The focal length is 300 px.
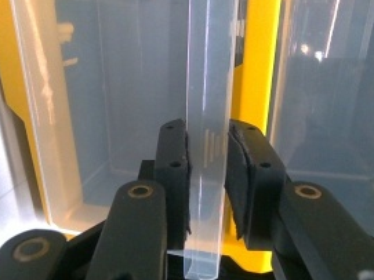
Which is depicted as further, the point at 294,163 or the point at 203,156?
the point at 294,163

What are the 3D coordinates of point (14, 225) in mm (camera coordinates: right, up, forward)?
(-89, -44, 153)

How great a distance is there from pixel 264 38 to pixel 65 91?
0.095 m

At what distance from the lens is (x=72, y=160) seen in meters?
0.156

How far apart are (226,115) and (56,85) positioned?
8.9 cm

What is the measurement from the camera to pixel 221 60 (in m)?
0.084

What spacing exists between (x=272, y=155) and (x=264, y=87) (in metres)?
0.044

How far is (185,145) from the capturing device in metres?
0.092

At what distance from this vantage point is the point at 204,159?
93mm

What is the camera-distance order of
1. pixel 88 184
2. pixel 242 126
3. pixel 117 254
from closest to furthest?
1. pixel 117 254
2. pixel 242 126
3. pixel 88 184

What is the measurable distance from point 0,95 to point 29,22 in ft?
0.126

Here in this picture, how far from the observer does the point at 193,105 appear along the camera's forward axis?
0.089 meters

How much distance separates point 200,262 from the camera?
0.102 m

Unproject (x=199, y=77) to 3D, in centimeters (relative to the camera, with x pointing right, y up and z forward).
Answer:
(0.4, 1.8, 8.6)

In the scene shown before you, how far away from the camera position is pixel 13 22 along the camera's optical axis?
0.393 ft

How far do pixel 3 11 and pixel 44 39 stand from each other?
0.018 m

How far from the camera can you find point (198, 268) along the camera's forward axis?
0.337 ft

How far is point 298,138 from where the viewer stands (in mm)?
196

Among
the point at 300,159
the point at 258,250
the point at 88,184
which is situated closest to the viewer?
the point at 258,250

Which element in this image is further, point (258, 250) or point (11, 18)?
point (11, 18)

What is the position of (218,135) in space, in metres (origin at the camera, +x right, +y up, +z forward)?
(0.010, 0.001, 0.091)

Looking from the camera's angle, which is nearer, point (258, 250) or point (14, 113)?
point (258, 250)

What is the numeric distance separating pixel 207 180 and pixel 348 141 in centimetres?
13.6
